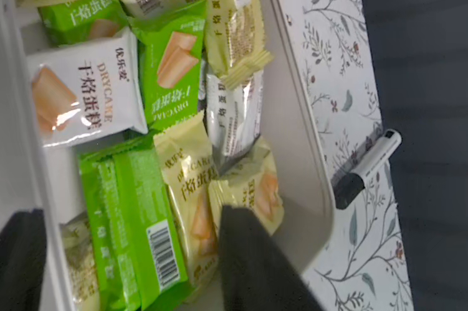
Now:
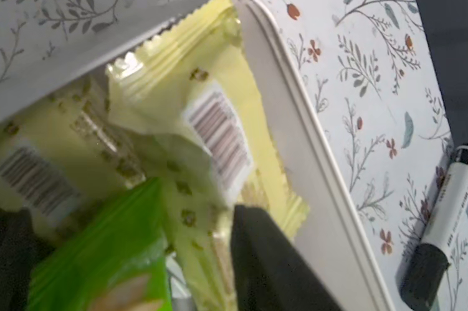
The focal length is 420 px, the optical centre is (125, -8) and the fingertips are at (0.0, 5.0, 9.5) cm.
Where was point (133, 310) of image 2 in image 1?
[187, 55]
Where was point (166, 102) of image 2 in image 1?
out of view
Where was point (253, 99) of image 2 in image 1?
out of view
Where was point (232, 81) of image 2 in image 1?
out of view
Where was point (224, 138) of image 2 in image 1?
out of view
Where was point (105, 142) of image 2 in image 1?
out of view
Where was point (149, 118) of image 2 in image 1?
out of view
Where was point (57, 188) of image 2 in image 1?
[153, 1]
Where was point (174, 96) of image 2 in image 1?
out of view
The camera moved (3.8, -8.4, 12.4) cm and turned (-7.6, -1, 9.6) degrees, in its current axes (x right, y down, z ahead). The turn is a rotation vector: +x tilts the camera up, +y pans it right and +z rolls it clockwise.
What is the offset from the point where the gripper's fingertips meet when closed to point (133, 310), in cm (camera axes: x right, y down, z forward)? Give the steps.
Match in image 1: (187, 55)
Lens distortion: small
Corrected for the turn = (187, 55) rotated by (7.6, 1, -9.6) degrees = (199, -13)
Disparity in y = -13 - 310 = -323 px
Pixels from centre = -13 - (-8) = -5 px
Depth = (focal length × move down - pixels from centre × move ahead) / disparity = (420 × (-8.4) - (-5) × 12.4) / (-323) = (-3528 - (-62)) / (-323) = -3466 / (-323) = 10.7 cm
Right of the camera ≈ 0.2 cm
Down from the camera ≈ 7.6 cm
Offset = (right, down, depth) - fingertips = (0.2, 7.6, 10.7) - (0.0, 5.0, 9.5) = (0.2, 2.6, 1.2) cm
Would closing now pinch that exact spot? no
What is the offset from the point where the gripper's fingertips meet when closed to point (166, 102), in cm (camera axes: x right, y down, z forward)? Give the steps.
Match in image 1: out of view, so can't triangulate
Depth ≈ 10.5 cm
Right of the camera ≈ 1.0 cm
Down from the camera ≈ 2.6 cm
Offset = (right, down, depth) - fingertips = (1.0, 2.6, 10.5) - (0.0, 5.0, 9.5) = (1.0, -2.4, 1.0) cm
Would closing now pinch that exact spot? no
